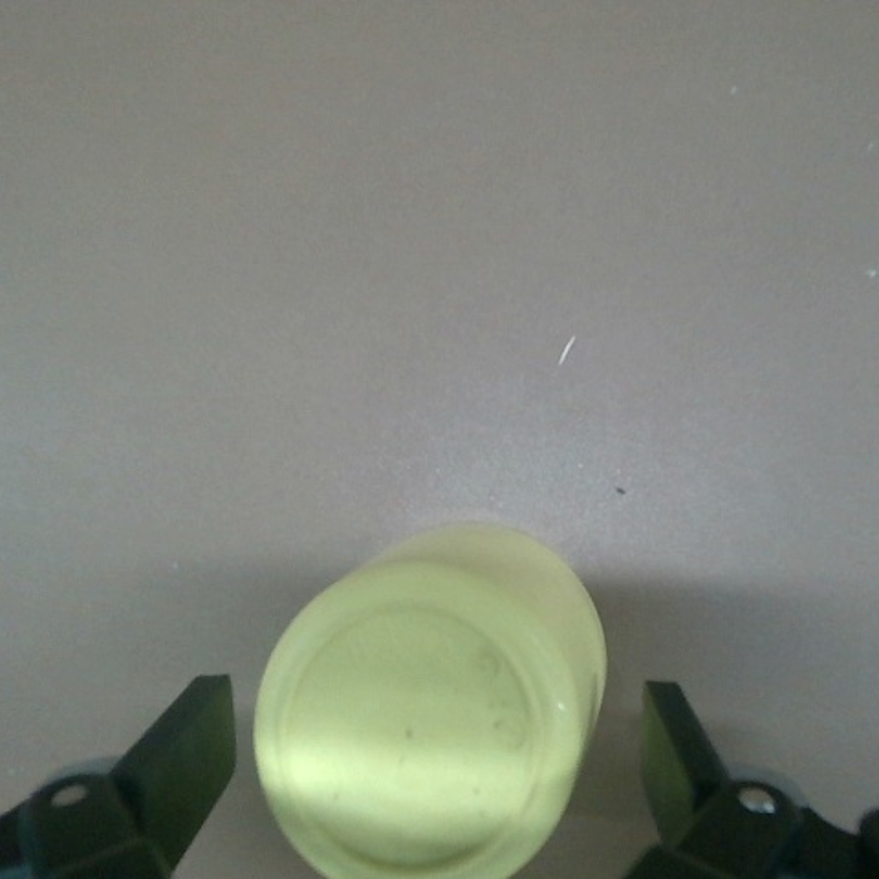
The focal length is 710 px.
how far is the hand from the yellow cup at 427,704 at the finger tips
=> approx 0.051 m
